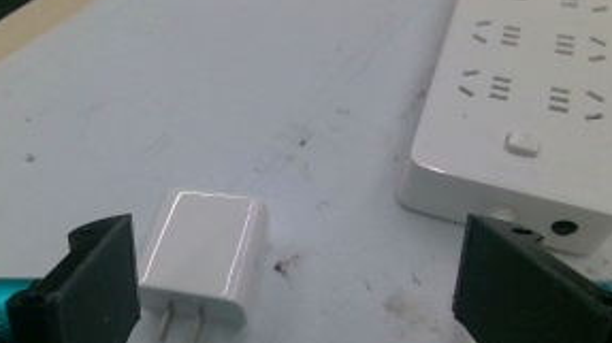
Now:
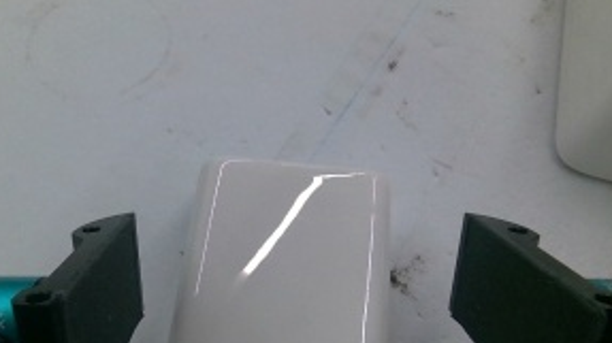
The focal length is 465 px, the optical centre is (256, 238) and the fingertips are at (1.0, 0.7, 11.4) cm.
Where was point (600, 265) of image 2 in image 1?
[414, 265]
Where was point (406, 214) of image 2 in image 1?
[294, 230]
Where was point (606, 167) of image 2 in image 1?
[426, 206]
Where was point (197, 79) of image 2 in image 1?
[179, 150]
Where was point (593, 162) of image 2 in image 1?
[414, 202]
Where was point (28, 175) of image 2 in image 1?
[71, 203]
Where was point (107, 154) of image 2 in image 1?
[119, 192]
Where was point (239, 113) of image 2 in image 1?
[202, 170]
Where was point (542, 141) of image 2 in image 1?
[391, 190]
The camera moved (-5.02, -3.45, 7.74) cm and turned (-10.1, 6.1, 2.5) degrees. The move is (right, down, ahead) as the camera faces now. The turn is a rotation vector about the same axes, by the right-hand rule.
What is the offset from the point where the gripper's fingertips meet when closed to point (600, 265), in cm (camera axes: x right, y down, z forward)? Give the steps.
In image 1: (414, 265)
Lens distortion: small
Without the rotation = (414, 265) rotated by (10.1, -6.1, -2.5) degrees = (360, 177)
Parallax in x = 360 - 600 = -240 px
Pixels from centre = 360 - 256 = 104 px
Depth = (focal length * move right - pixels from centre * move ahead) / parallax = (465 * (-5.02) - 104 * 7.74) / (-240) = (-2334.3 - 804.96) / (-240) = -3139.26 / (-240) = 13.1 cm
Right of the camera = (x - centre x) * depth / focal length = (600 - 256) * 13.1 / 465 = 9.7 cm
Down from the camera = (y - centre y) * depth / focal length = (265 - 238) * 13.1 / 465 = 0.8 cm
Offset = (right, down, depth) - fingertips = (9.7, 0.8, 13.1) - (1.0, 0.7, 11.4) = (8.7, 0.1, 1.7) cm
Would closing now pinch that exact spot? no
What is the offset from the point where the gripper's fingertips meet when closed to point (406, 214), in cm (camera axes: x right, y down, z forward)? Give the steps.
In image 1: (294, 230)
Lens distortion: small
Without the rotation = (294, 230) rotated by (10.1, -6.1, -2.5) degrees = (242, 146)
Parallax in x = 242 - 406 = -164 px
Pixels from centre = 242 - 256 = -14 px
Depth = (focal length * move right - pixels from centre * move ahead) / parallax = (465 * (-5.02) - (-14) * 7.74) / (-164) = (-2334.3 - (-108.36)) / (-164) = -2225.94 / (-164) = 13.6 cm
Right of the camera = (x - centre x) * depth / focal length = (406 - 256) * 13.6 / 465 = 4.4 cm
Down from the camera = (y - centre y) * depth / focal length = (214 - 238) * 13.6 / 465 = -0.7 cm
Offset = (right, down, depth) - fingertips = (4.4, -0.7, 13.6) - (1.0, 0.7, 11.4) = (3.4, -1.4, 2.2) cm
Would closing now pinch that exact spot? no
